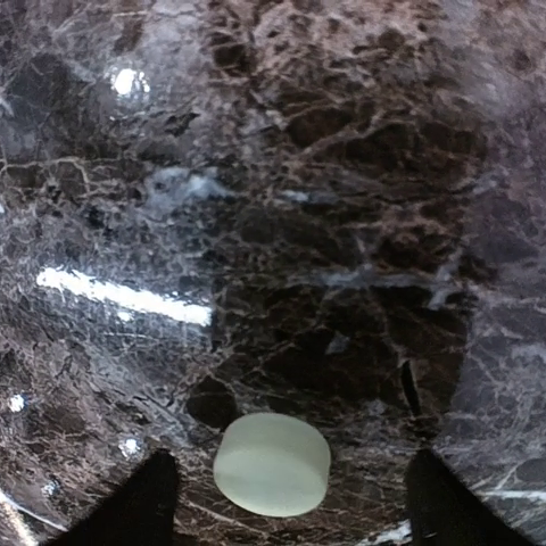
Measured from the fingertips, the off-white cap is 1.0 cm away.
